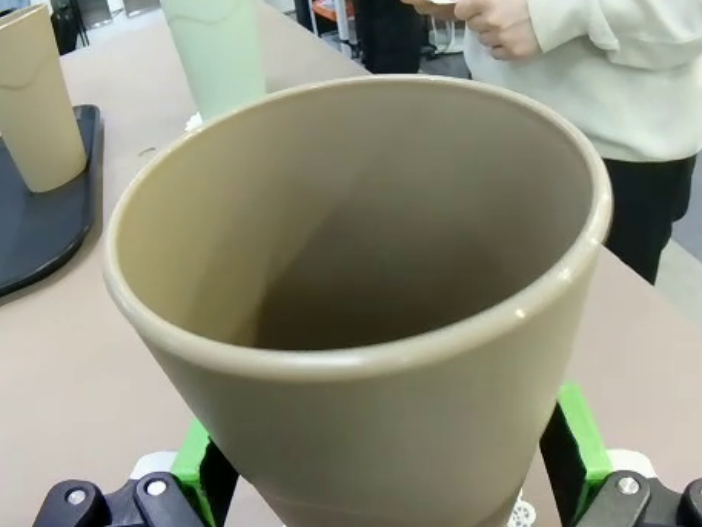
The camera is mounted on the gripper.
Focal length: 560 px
please estimate depth for the spot at (599, 314)
Use centimeters. Round it.
Answer: Around 26 centimeters.
Which lies at the greater depth: the spot at (426, 301) or the spot at (201, 222)?
Answer: The spot at (426, 301).
Report the depth value at the spot at (337, 504). Use centimeters. Round it.
Answer: Around 9 centimeters.
Which is the more faraway one, the spot at (108, 160) or the spot at (372, 194)?
Answer: The spot at (108, 160).
Camera-to-spot at (381, 119) range in centimeters? Round it.
Answer: Around 12 centimeters.
